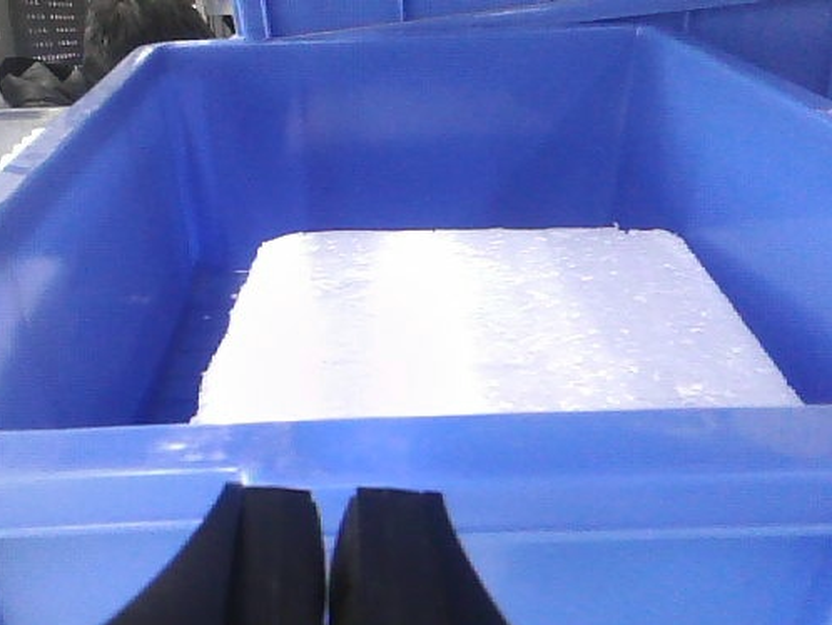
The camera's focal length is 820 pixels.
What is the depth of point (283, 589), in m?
0.092
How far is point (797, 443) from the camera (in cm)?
15.4
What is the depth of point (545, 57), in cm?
55.4
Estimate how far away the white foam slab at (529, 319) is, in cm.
37.9
